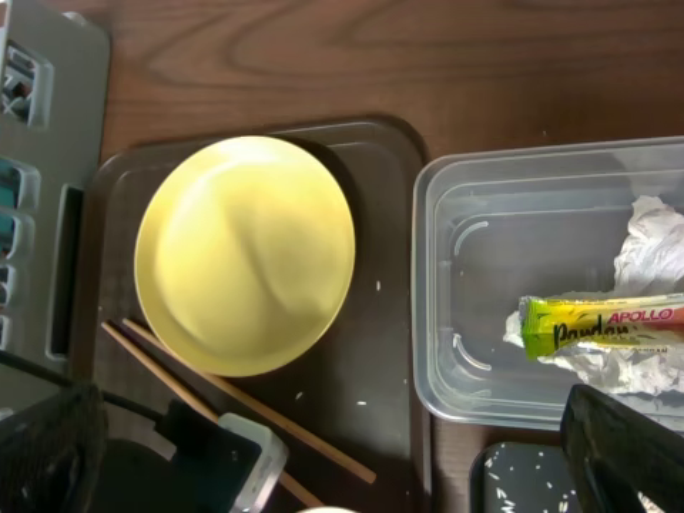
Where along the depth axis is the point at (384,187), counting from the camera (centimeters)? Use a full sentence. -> The estimated depth of the point at (384,187) from the camera is 35.2 cm.
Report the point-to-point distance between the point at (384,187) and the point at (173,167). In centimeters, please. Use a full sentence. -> Taking depth into account, the point at (384,187) and the point at (173,167) are 19.0 cm apart.
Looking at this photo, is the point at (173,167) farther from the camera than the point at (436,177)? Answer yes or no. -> yes
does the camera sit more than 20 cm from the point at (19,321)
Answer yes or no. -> yes
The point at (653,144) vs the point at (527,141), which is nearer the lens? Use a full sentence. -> Of the point at (653,144) and the point at (527,141), the shallower in depth is the point at (653,144).
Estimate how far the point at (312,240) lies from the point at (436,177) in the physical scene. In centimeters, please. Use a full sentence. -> Taking depth into account, the point at (436,177) and the point at (312,240) are 14.3 cm apart.
